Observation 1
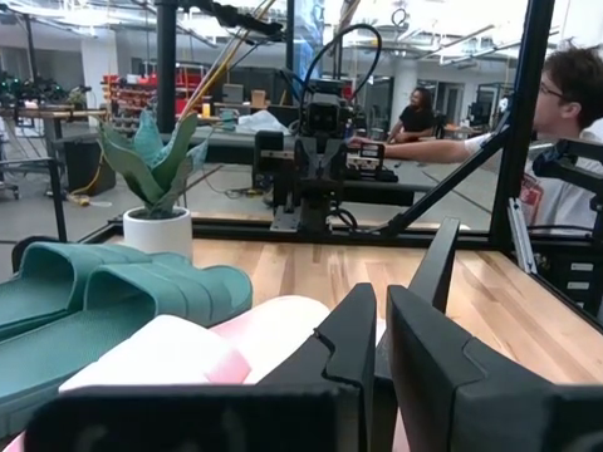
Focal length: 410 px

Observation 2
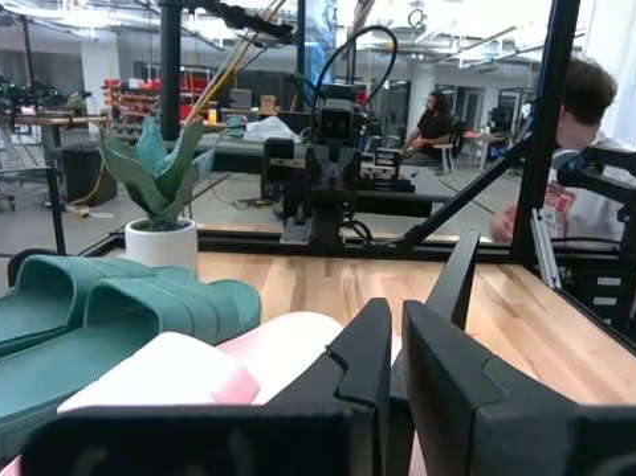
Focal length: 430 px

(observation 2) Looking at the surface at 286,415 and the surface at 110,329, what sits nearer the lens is the surface at 286,415.
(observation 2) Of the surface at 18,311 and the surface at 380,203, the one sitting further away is the surface at 380,203.
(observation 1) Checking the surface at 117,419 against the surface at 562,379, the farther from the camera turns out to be the surface at 562,379.
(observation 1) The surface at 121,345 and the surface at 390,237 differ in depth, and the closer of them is the surface at 121,345.
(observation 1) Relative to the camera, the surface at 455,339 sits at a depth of 7 cm.
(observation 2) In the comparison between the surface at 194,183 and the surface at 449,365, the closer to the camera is the surface at 449,365.
